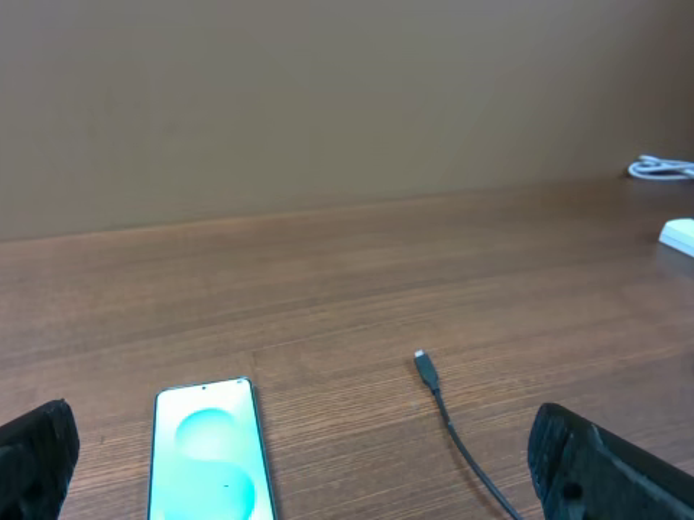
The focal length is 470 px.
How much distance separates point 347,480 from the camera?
285 millimetres

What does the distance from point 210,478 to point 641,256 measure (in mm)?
539

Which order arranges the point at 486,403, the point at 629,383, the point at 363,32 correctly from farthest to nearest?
1. the point at 363,32
2. the point at 629,383
3. the point at 486,403

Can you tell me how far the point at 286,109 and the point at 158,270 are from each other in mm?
256

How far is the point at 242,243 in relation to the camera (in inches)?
21.80

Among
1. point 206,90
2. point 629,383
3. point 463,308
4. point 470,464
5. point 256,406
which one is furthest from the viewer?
point 206,90

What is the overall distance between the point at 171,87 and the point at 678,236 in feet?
2.061

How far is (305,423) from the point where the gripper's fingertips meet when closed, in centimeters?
24.0

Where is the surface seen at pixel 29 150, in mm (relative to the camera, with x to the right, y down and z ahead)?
(-358, -124, 499)

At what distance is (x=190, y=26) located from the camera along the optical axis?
50.3 centimetres

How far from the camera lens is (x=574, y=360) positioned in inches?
15.74

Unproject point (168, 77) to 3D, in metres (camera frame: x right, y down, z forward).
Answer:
(-0.204, -0.209, 0.518)

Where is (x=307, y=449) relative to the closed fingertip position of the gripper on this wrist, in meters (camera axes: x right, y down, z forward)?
(-0.018, 0.089, 0.207)

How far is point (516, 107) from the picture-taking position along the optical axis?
0.706 metres

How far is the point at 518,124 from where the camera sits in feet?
2.367

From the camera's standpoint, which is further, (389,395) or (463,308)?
(463,308)

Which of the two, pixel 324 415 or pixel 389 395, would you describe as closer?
pixel 324 415

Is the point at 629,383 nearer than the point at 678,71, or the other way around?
the point at 629,383

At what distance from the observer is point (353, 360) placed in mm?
382

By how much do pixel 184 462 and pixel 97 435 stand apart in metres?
0.070

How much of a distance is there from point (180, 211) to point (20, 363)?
286 mm

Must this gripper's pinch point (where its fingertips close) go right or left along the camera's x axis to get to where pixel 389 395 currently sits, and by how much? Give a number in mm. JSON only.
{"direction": "right", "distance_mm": 39}

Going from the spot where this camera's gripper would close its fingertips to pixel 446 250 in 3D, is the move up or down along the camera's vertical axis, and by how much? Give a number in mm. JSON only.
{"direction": "up", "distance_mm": 45}

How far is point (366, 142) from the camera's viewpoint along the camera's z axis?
0.644m

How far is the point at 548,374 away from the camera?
1.251 ft

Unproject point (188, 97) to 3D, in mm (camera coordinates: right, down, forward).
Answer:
(-186, -191, 536)

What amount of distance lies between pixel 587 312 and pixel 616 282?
0.279 ft
